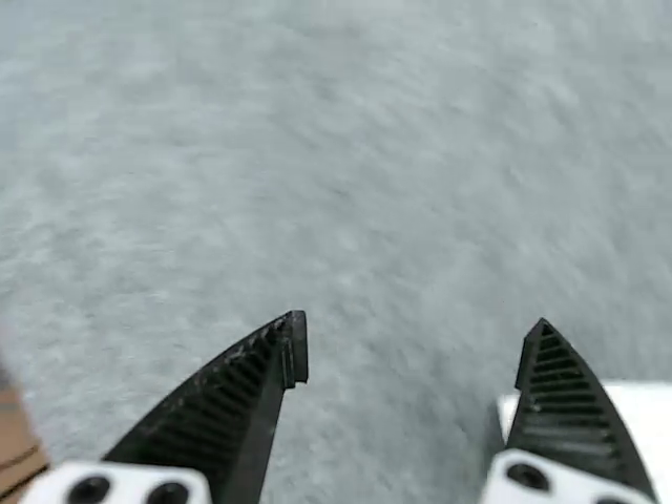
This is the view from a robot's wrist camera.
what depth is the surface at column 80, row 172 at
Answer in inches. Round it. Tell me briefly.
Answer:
Estimated at 8 in.
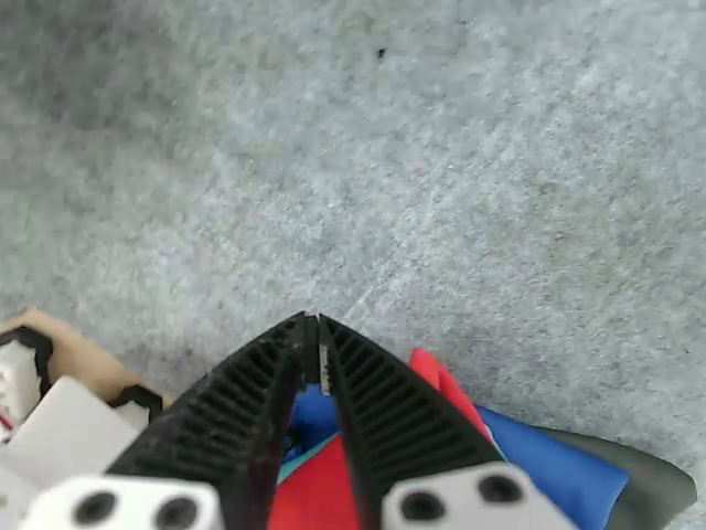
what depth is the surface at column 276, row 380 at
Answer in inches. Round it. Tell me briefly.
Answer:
Estimated at 4 in.
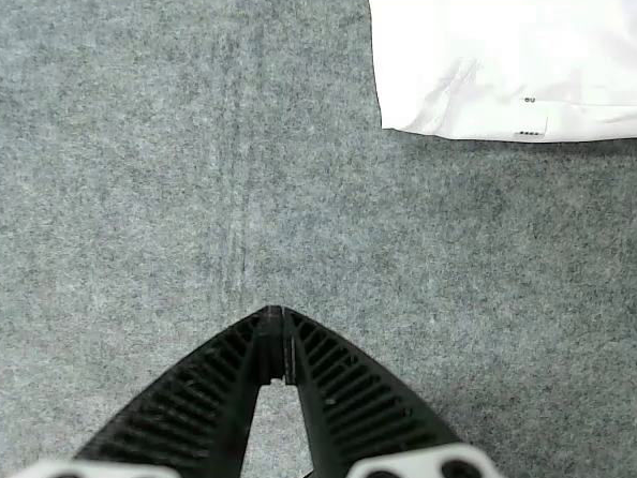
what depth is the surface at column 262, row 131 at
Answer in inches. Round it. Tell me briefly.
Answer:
Estimated at 9 in.
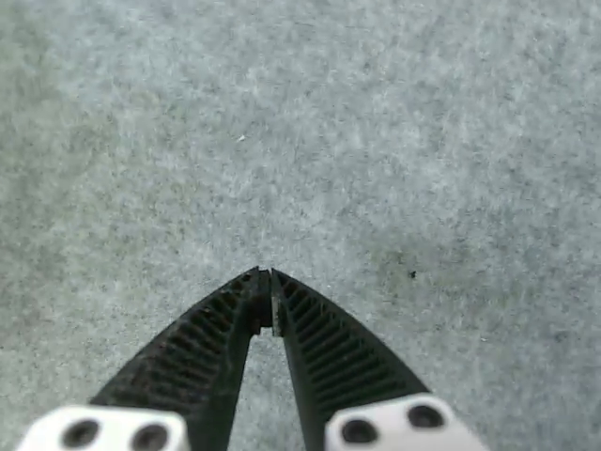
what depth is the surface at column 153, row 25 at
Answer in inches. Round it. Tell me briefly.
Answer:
Estimated at 8 in.
